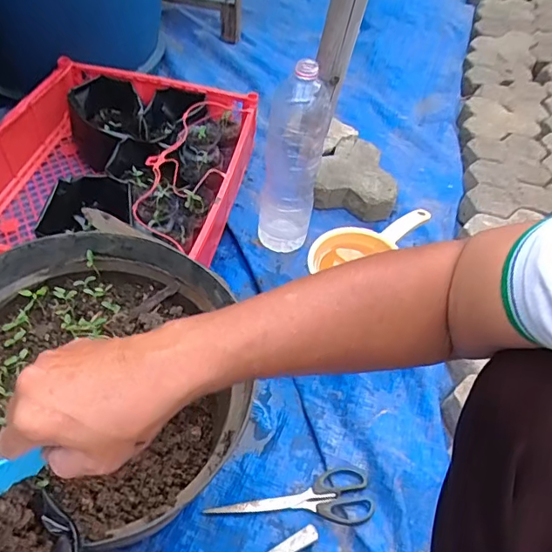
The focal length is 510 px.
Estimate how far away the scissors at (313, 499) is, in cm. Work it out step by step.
Opposite edges: (203, 511), (374, 511)
Physical span parallel to the image plane ≈ 21.3 cm
Span in the image = 374 − 203 = 171 px
Depth = focal length × physical span / span in the image = 510 × 21.3 / 171 = 63.5 cm
